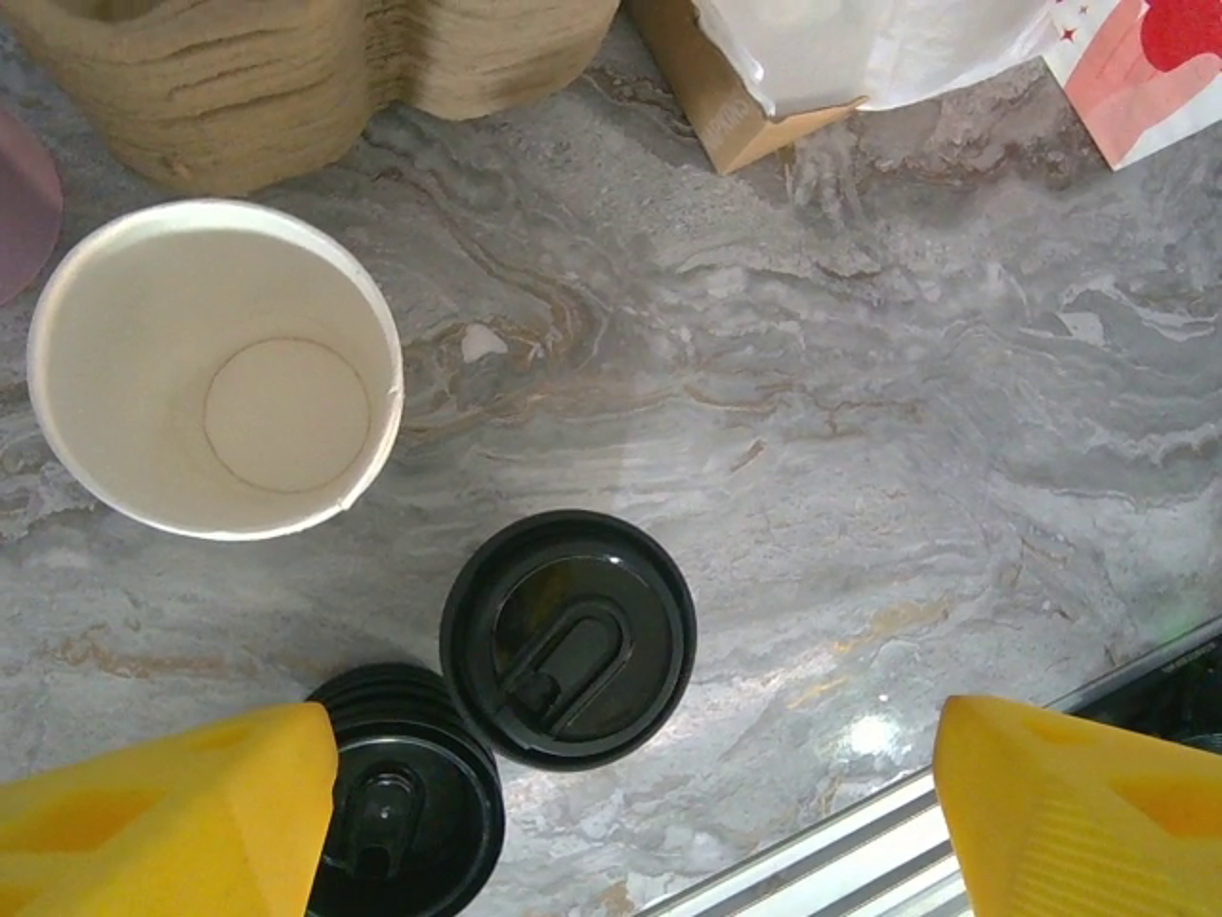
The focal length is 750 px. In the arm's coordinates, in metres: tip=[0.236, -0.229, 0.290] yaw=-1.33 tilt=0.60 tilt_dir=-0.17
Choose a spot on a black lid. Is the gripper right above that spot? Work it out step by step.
Black lid: pixel (569, 616)
Going straight down, the gripper lands at: (505, 613)
Error right in the image ≈ 0.021 m
Error up in the image ≈ -0.001 m
Image right, in the arm's axes = (cos(yaw), sin(yaw)) = (cos(-1.33), sin(-1.33)) = (0.238, -0.971)
Image up, in the arm's axes = (-sin(yaw), cos(yaw)) = (0.971, 0.238)
Move = error right × image right + error up × image up = 0.021 × (0.238, -0.971) + (-0.001) × (0.971, 0.238) = (0.004, -0.021) m
New position = tip + move = (0.236, -0.229) + (0.004, -0.021) = (0.240, -0.250) m
Length of the move = √(0.004² + (-0.021)²) = 0.021 m
Lined up (within 0.02 m)? 0.021 ≥ 0.02, so no
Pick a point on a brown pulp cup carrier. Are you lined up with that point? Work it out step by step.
Brown pulp cup carrier: pixel (218, 96)
Going straight down, the gripper lands at: (505, 613)
Error right in the image ≈ -0.093 m
Error up in the image ≈ 0.164 m
Image right, in the arm's axes = (cos(yaw), sin(yaw)) = (cos(-1.33), sin(-1.33)) = (0.238, -0.971)
Image up, in the arm's axes = (-sin(yaw), cos(yaw)) = (0.971, 0.238)
Move = error right × image right + error up × image up = -0.093 × (0.238, -0.971) + 0.164 × (0.971, 0.238) = (0.137, 0.129) m
New position = tip + move = (0.236, -0.229) + (0.137, 0.129) = (0.373, -0.100) m
Length of the move = √(0.137² + 0.129²) = 0.188 m
Lined up (within 0.02 m)? 0.188 ≥ 0.02, so no
